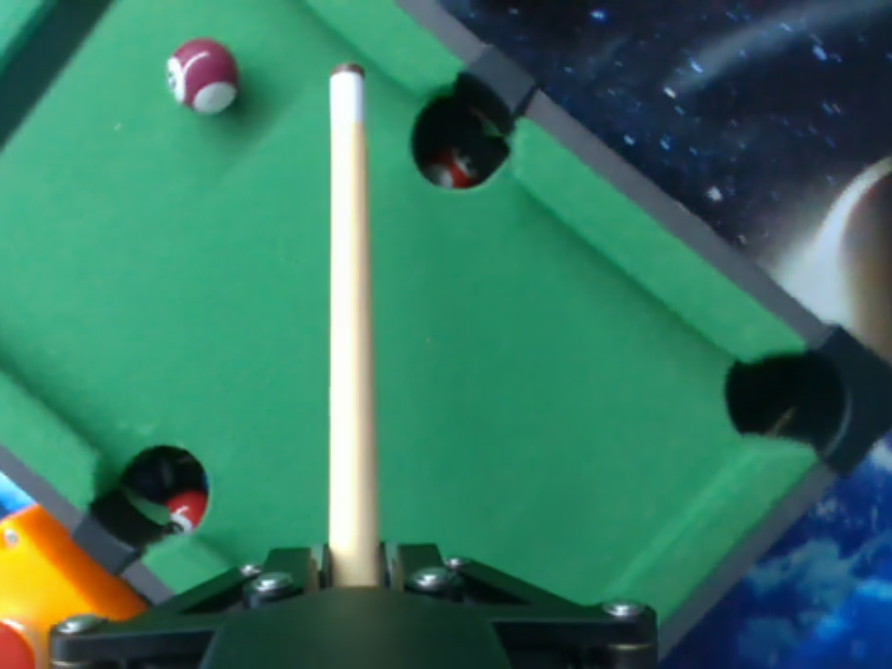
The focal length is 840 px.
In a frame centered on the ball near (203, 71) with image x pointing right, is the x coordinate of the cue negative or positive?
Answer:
positive
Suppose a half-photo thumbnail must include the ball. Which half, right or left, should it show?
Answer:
left
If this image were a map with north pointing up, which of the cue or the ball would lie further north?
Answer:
the ball
